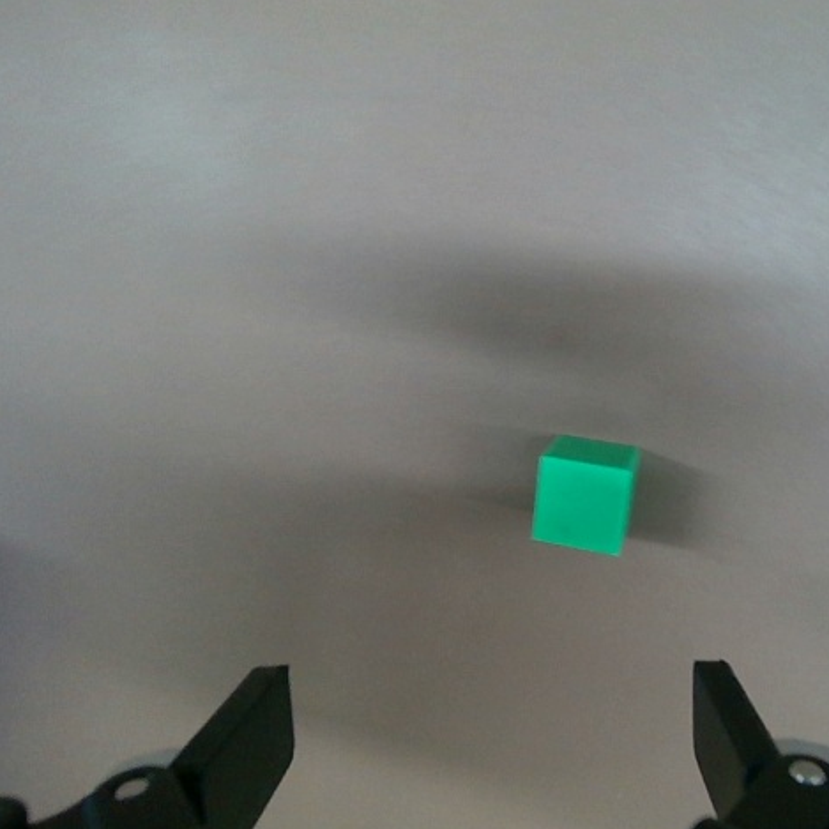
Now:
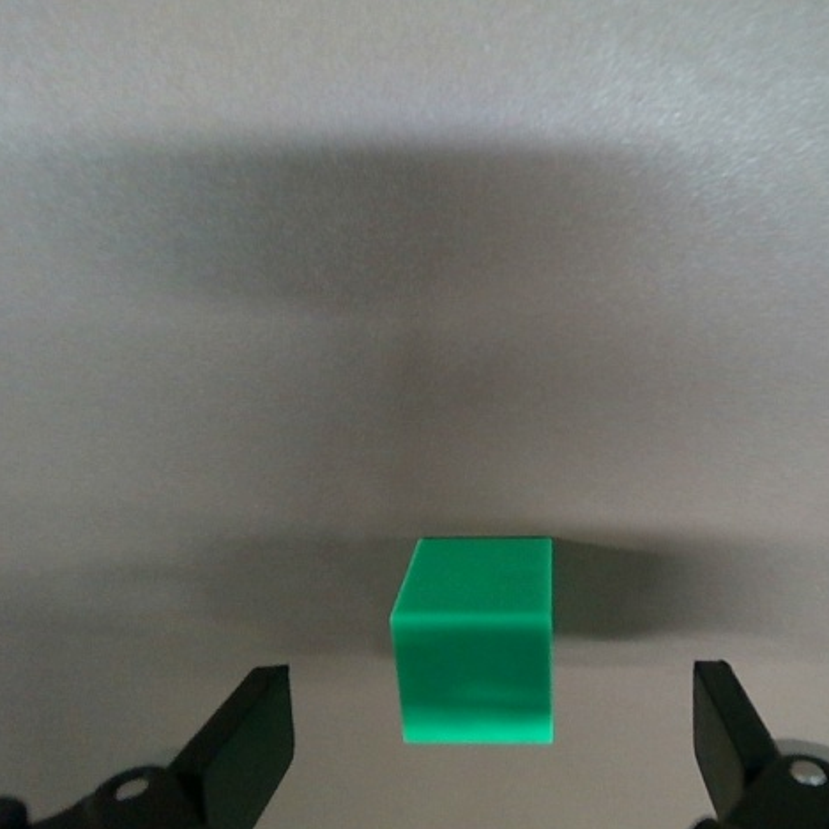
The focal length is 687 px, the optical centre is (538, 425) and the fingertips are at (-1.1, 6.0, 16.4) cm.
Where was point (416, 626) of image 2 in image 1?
[554, 464]
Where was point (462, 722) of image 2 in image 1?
[566, 530]
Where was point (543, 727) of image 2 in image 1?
[613, 544]
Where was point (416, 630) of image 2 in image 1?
[554, 465]
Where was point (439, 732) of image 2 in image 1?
[551, 534]
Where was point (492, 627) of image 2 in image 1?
[595, 474]
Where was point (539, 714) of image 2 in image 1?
[612, 536]
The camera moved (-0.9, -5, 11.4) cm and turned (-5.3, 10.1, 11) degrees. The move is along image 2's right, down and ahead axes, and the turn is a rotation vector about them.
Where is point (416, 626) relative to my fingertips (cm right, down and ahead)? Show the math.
In image 1: (554, 464)
Lens distortion: small
Corrected for the turn = (554, 464) rotated by (5.3, -10.1, -11) degrees = (434, 409)
Parallax in y = 409 - 626 = -217 px
Pixels from centre = 409 - 425 = -16 px
Depth = (focal length × move down - pixels from centre × move ahead) / parallax = (687 × (-5) - (-16) × 11.4) / (-217) = (-3435 - (-182.4)) / (-217) = -3252.6 / (-217) = 15.0 cm
Right of the camera = (x - centre x) × depth / focal length = (416 - 538) × 15.0 / 687 = -2.7 cm
Down from the camera = (y - centre y) × depth / focal length = (626 - 425) × 15.0 / 687 = 4.4 cm
Offset = (right, down, depth) - fingertips = (-2.7, 4.4, 15.0) - (-1.1, 6.0, 16.4) = (-1.6, -1.6, -1.4) cm
Would closing now pinch that exact spot? maybe
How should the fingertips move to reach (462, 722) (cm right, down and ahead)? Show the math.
In image 1: (566, 530)
Lens distortion: small
Corrected for the turn = (566, 530) rotated by (5.3, -10.1, -11) degrees = (459, 471)
Parallax in y = 471 - 722 = -251 px
Pixels from centre = 471 - 425 = 46 px
Depth = (focal length × move down - pixels from centre × move ahead) / parallax = (687 × (-5) - 46 × 11.4) / (-251) = (-3435 - 524.4) / (-251) = -3959.4 / (-251) = 15.8 cm
Right of the camera = (x - centre x) × depth / focal length = (462 - 538) × 15.8 / 687 = -1.7 cm
Down from the camera = (y - centre y) × depth / focal length = (722 - 425) × 15.8 / 687 = 6.8 cm
Offset = (right, down, depth) - fingertips = (-1.7, 6.8, 15.8) - (-1.1, 6.0, 16.4) = (-0.6, 0.8, -0.6) cm
Would closing now pinch that exact spot? yes
